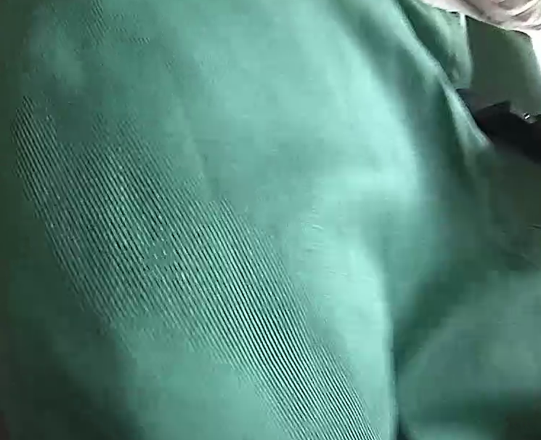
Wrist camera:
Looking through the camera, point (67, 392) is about 6 cm away.
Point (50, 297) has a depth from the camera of 7 cm.
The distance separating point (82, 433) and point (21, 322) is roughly 2 cm.
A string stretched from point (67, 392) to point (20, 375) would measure 1 cm.
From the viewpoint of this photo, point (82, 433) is 6 cm away.
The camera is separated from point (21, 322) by 6 cm.
